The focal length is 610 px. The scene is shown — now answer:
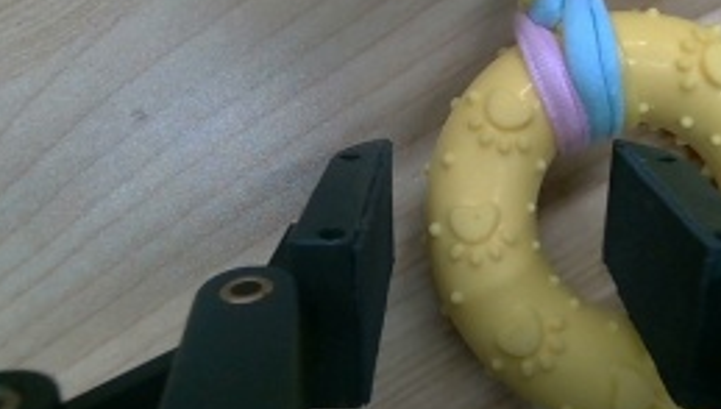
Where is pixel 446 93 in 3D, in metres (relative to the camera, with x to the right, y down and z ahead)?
(0.017, -0.022, 0.116)

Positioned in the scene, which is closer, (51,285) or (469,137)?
(469,137)

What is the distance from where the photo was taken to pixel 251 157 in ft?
0.402

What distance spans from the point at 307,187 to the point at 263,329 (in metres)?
0.058

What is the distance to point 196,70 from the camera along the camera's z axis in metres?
0.126

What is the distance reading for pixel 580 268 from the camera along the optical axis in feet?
0.356

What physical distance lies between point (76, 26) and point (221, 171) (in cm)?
4.4

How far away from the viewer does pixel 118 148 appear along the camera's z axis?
128 millimetres

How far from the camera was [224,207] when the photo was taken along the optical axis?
0.123 meters

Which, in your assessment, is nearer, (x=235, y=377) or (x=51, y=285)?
(x=235, y=377)

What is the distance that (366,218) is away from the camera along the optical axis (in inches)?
3.05

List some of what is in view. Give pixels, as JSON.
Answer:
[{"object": "yellow rubber ring toy", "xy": [494, 282]}]

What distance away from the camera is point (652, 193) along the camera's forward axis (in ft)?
0.238

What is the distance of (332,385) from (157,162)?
0.069m

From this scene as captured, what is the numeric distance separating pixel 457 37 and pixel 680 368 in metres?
0.073

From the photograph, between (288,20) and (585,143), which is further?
(288,20)

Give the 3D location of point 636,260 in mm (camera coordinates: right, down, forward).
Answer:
(37, 8, 79)

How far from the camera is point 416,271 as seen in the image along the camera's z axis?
115mm
